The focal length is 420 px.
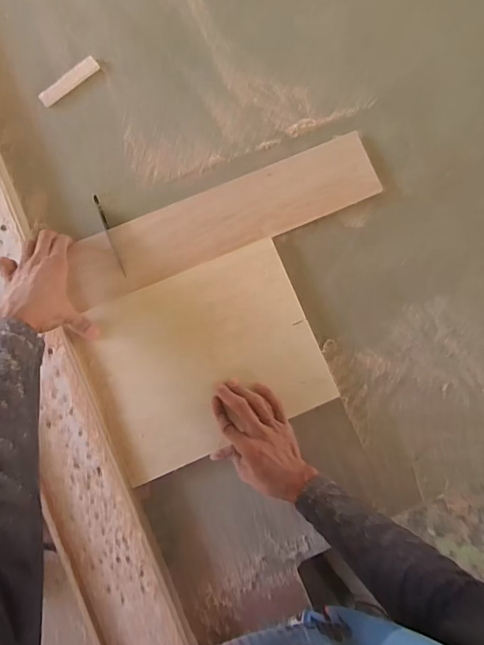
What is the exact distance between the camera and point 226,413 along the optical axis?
57.4 centimetres

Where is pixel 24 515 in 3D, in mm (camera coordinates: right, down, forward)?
(-189, 168, 367)

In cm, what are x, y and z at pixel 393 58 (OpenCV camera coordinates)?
(23.0, -40.3, 64.3)

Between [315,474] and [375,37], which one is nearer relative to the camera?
[315,474]

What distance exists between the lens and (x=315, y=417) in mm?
619

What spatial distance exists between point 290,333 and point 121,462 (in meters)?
0.291

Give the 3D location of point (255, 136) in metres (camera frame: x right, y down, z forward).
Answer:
(0.020, -0.279, 0.632)

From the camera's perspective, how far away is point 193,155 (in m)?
0.627

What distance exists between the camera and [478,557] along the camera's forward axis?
130.7 centimetres

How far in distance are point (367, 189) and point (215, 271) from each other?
25.4cm

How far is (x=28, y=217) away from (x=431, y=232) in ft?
1.917

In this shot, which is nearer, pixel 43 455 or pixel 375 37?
pixel 43 455

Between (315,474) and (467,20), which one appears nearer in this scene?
(315,474)

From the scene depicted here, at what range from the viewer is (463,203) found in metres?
0.623

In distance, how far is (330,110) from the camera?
643mm

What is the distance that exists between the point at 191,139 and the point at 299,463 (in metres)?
0.489

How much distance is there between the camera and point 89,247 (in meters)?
0.591

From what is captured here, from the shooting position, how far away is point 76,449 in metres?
0.569

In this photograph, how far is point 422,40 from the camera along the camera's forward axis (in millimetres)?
637

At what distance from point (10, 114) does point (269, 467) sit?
61.4 cm

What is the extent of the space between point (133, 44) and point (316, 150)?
0.323 m
